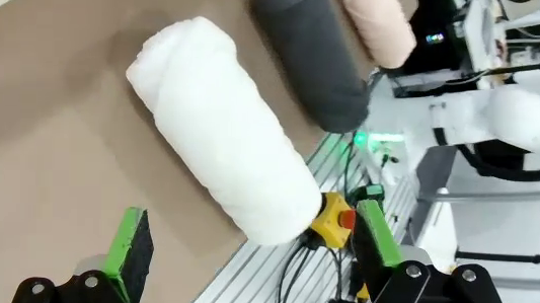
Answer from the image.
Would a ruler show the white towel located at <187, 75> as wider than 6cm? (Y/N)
Y
